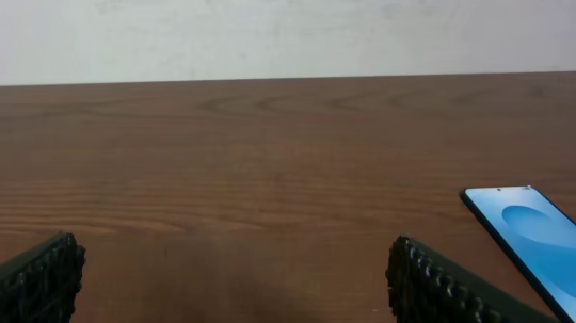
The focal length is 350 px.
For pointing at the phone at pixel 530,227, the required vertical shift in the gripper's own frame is down.
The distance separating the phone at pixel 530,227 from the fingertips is 0.337 meters.
